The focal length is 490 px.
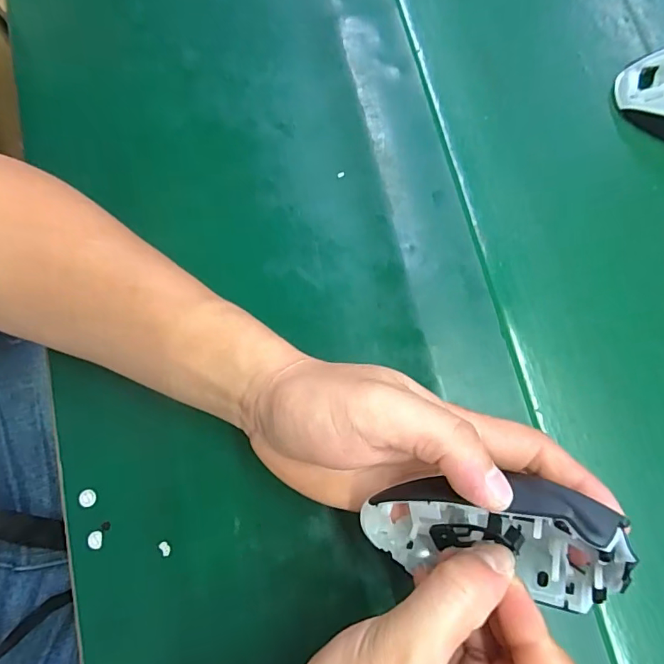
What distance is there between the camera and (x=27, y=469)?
418 millimetres

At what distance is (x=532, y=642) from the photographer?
179 millimetres

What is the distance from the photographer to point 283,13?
0.41m

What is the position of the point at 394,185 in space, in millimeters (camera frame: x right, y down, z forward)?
(45, -103, 357)

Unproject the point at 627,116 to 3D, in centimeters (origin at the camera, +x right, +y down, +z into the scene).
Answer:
(21.9, -15.8, 36.8)

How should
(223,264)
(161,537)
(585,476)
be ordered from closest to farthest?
(585,476)
(161,537)
(223,264)

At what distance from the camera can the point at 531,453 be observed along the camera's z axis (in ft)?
0.70

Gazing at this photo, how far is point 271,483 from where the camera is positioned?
30.5 centimetres

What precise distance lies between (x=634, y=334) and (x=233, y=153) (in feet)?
1.02

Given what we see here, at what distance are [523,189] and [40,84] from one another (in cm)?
37.1

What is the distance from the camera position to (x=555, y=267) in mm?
345

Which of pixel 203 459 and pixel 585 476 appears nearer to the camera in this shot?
pixel 585 476

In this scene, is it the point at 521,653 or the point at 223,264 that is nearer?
the point at 521,653

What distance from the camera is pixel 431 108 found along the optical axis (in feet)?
1.24

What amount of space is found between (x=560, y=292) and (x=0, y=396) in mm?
463

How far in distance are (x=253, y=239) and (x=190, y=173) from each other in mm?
69

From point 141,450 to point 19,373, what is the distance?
0.686 feet

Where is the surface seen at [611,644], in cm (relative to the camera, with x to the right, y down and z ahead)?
(16.5, 18.4, 27.0)

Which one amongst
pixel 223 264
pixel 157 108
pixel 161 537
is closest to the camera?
pixel 161 537

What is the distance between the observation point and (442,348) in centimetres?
32.5

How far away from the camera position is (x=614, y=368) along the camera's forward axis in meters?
0.32

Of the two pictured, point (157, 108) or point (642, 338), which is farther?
point (157, 108)

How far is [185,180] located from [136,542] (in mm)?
247
